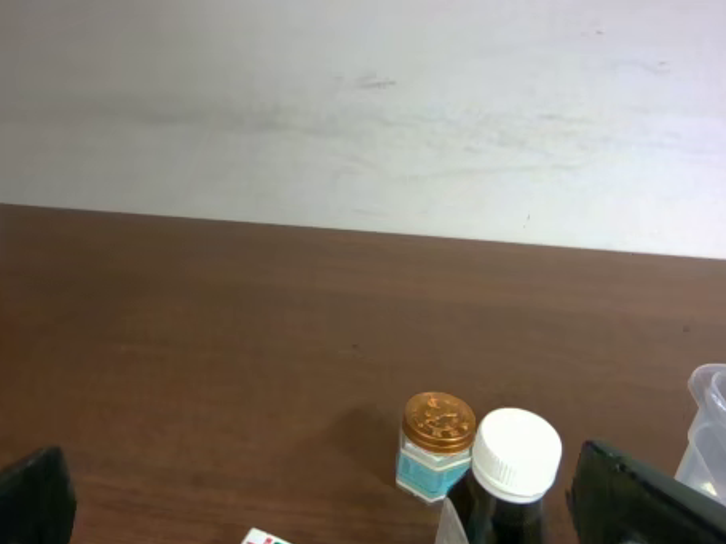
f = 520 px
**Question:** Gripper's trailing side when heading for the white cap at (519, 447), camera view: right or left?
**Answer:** Left.

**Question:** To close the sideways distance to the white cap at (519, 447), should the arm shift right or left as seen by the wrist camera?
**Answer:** Right.

